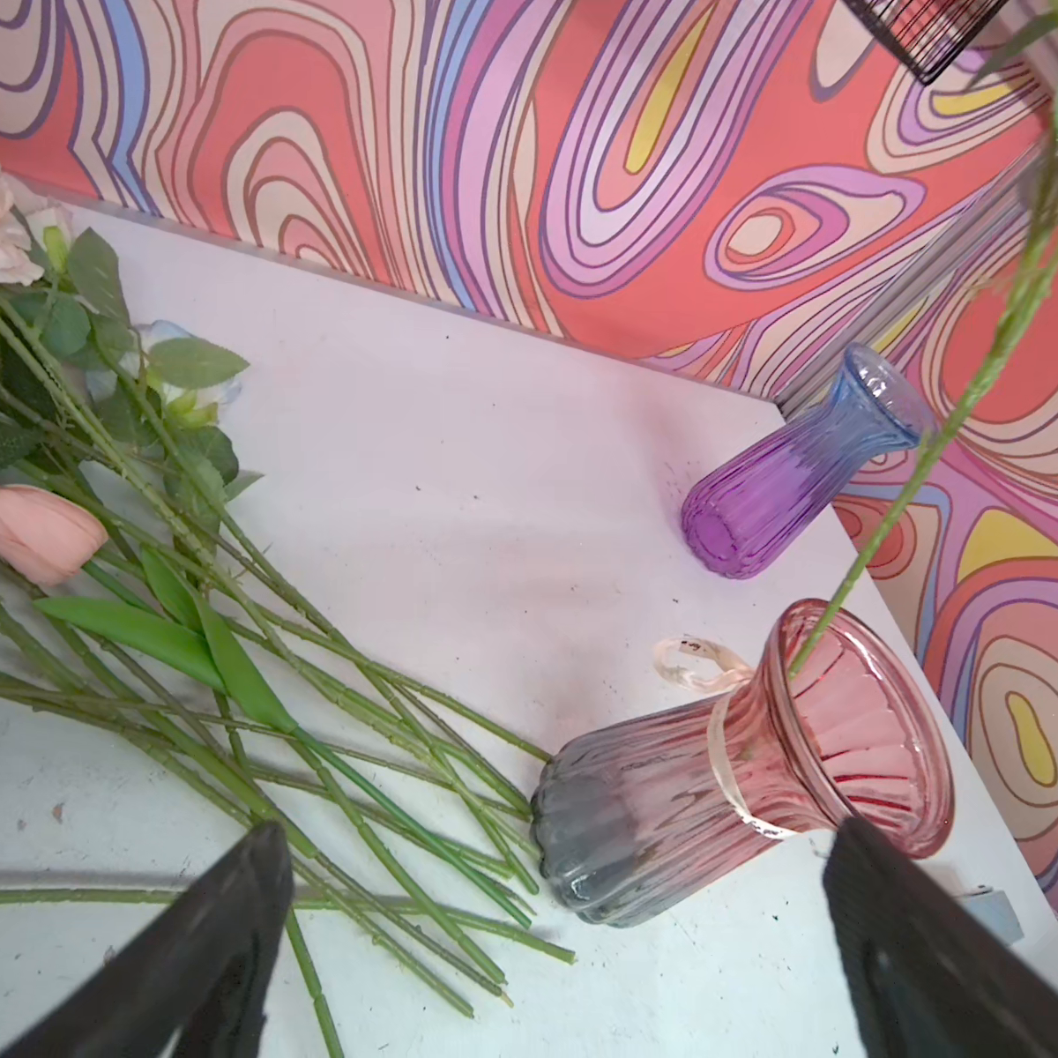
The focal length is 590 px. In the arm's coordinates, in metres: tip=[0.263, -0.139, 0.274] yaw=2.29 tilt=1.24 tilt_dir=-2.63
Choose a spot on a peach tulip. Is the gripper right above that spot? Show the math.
Peach tulip: pixel (34, 526)
Spot straight below the gripper: (254, 999)
Gap right in the picture ≈ -0.144 m
Gap up in the picture ≈ 0.138 m
Picture right, in the arm's axes = (cos(yaw), sin(yaw)) = (cos(2.29), sin(2.29)) = (-0.659, 0.752)
Picture up, in the arm's axes = (-sin(yaw), cos(yaw)) = (-0.752, -0.659)
Move = gap right * picture right + gap up * picture up = -0.144 * (-0.659, 0.752) + 0.138 * (-0.752, -0.659) = (-0.009, -0.199) m
Goal = tip + move = (0.263, -0.139) + (-0.009, -0.199) = (0.254, -0.338) m
Distance to move = sqrt((-0.009)^2 + (-0.199)^2) = 0.199 m
Lined up (within 0.02 m)? 0.199 >= 0.02, so no
